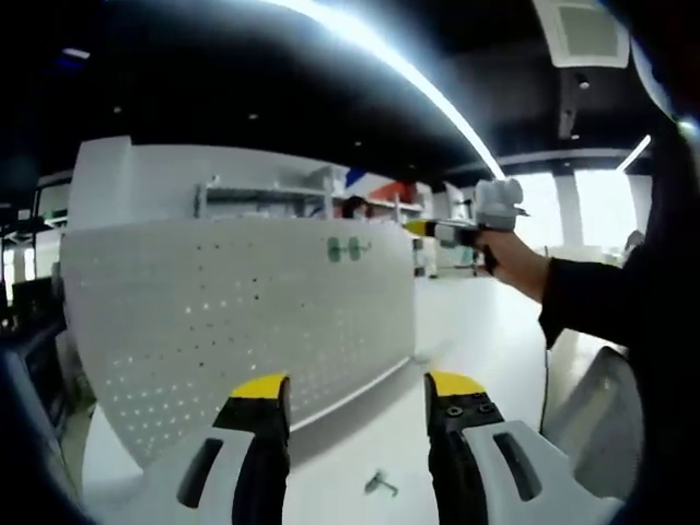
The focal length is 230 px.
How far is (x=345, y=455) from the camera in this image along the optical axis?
27.7 cm

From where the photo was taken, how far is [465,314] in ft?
3.055

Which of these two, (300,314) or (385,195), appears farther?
(385,195)

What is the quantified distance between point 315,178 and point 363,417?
3.125 metres

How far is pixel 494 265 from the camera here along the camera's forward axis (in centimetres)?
29.4

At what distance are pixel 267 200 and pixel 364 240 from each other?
2564 millimetres

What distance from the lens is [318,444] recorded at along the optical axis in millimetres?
304

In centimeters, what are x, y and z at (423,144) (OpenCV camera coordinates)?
(123.3, -215.6, 355.2)

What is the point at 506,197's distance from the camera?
0.813ft

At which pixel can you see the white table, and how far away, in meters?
(480,328), 0.735 meters

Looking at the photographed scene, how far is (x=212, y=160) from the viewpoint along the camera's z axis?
2.232 metres

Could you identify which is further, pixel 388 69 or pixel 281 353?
pixel 388 69

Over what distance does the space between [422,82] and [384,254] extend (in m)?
2.039

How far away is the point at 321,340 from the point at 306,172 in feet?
10.705

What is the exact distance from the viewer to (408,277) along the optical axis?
1.941 ft

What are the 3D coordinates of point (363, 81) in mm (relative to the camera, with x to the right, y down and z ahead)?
(111, -2031, 1940)

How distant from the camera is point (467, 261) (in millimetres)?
2104

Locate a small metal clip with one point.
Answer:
[378,481]

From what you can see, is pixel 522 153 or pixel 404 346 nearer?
pixel 404 346
